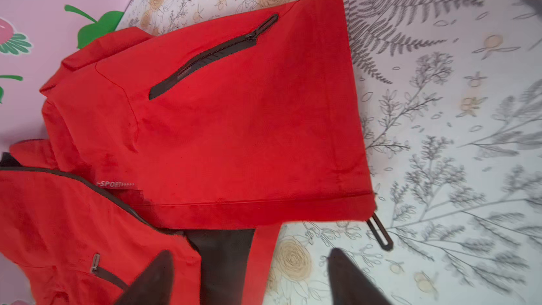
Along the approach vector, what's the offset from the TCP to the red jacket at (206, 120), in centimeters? Approximately 16.9 cm.
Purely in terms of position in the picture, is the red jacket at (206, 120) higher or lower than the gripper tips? Higher.
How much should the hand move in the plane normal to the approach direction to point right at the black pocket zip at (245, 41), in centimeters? Left by 0.6 cm; up by 7.3 cm.
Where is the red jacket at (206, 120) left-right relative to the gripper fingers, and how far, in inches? Left by 2.0 in.
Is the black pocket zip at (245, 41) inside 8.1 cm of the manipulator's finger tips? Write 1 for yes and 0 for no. 0
